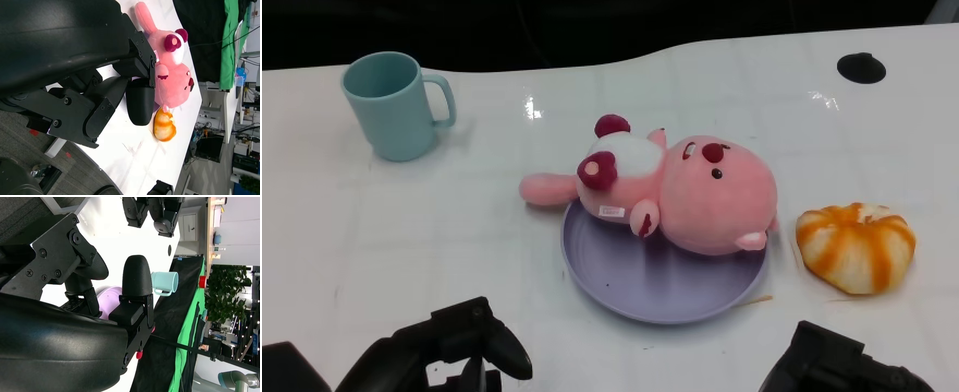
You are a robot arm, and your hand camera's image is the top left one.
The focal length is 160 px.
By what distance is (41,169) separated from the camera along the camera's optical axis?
859mm

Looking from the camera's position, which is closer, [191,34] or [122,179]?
[122,179]

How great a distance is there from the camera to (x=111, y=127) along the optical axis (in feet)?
1.114

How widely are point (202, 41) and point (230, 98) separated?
60.2 centimetres

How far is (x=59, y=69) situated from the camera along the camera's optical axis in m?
0.061

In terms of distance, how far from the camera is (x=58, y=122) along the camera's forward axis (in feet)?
0.273

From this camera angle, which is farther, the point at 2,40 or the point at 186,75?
the point at 186,75

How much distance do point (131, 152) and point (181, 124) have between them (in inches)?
12.81

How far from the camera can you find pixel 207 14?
823 mm

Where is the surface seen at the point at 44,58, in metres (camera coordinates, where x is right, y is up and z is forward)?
(-0.031, 0.014, 0.056)

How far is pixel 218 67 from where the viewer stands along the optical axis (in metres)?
0.954

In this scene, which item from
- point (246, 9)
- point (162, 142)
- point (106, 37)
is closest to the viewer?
point (106, 37)

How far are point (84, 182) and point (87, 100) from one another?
1249 mm

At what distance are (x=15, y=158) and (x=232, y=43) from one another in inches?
51.19

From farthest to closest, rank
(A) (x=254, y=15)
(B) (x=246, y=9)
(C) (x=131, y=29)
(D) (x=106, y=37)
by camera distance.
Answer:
1. (A) (x=254, y=15)
2. (B) (x=246, y=9)
3. (C) (x=131, y=29)
4. (D) (x=106, y=37)

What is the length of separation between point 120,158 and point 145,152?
110 millimetres

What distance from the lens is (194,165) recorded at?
2.994 metres

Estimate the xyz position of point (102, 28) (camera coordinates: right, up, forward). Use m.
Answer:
(-0.014, 0.032, 0.073)

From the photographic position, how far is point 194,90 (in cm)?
75.4

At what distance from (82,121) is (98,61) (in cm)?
3.8

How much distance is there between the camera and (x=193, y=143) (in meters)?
1.455

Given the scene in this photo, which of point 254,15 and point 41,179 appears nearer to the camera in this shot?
point 41,179

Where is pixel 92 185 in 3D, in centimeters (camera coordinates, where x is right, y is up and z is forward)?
(-29.9, -66.5, 120.2)
